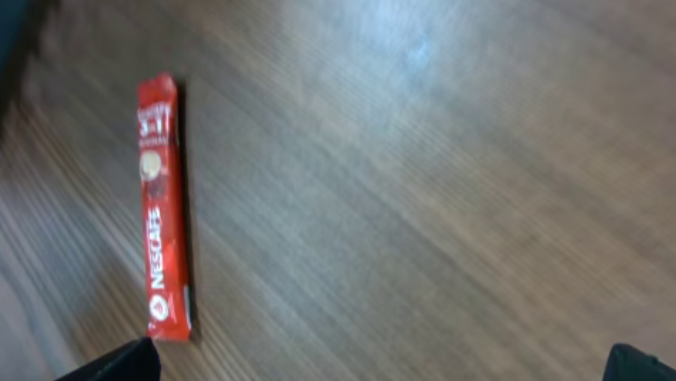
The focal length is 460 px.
Please compute the straight-line distance between the spot at 143,314 and the spot at 280,207. Report lengths in centimetres.
Approximately 12.5cm.
does the spot at 30,37 exceed 30cm in distance from the camera
Reply YES or NO.
YES
What's the distance from my viewpoint to the spot at 295,20 (centimetres)?
Approximately 25.2cm.
Is it the spot at 362,338 or the spot at 143,314 that's closer to the camera?
Closer: the spot at 362,338
what is distance of the spot at 646,180 to the camera
Report lengths in centimetres.
The spot at 646,180 sits about 17.2cm away.
